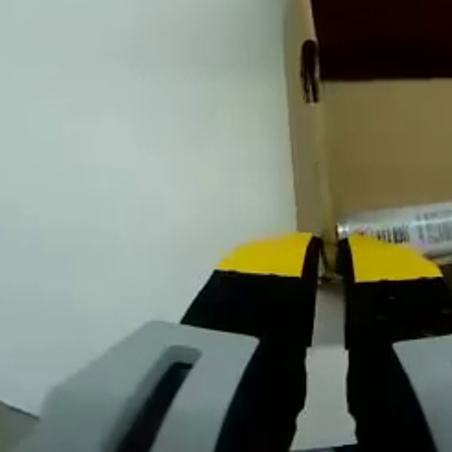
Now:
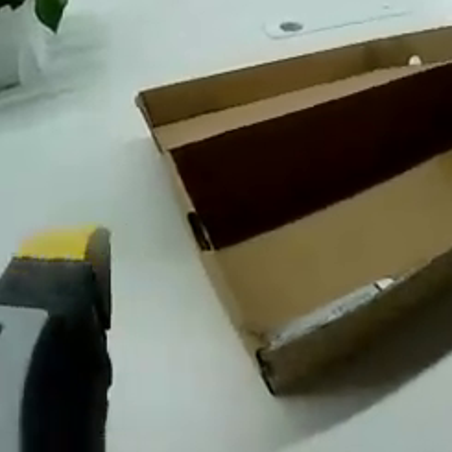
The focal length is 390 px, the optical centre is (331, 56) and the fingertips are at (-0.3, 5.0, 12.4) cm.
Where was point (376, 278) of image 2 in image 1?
out of view
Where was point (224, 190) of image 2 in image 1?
[345, 11]
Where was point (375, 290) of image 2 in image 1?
out of view
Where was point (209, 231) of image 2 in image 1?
[320, 69]
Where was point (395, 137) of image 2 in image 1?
out of view
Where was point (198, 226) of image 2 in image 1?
[311, 59]
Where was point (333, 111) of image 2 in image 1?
out of view
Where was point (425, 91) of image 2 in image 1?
out of view
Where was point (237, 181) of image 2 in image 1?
[363, 9]
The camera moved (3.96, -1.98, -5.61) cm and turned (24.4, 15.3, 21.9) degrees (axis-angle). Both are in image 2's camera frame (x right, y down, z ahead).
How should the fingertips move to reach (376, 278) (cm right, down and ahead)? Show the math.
Match in image 1: out of view, so can't triangulate
Estimated depth ≈ 25.0 cm
Right of the camera ≈ 3.3 cm
Down from the camera ≈ 16.1 cm
From the fingertips = (right, down, depth) − fingertips = (3.3, 16.1, 25.0) − (-0.3, 5.0, 12.4) = (3.6, 11.1, 12.6) cm
Would closing now pinch that exact spot? no
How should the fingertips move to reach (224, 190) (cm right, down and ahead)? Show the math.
Match in image 1: (345, 11)
Lens distortion: too large to triangulate
Estimated depth ≈ 27.0 cm
Right of the camera ≈ -8.0 cm
Down from the camera ≈ 10.0 cm
From the fingertips = (right, down, depth) − fingertips = (-8.0, 10.0, 27.0) − (-0.3, 5.0, 12.4) = (-7.7, 5.0, 14.6) cm
Would closing now pinch that exact spot? no
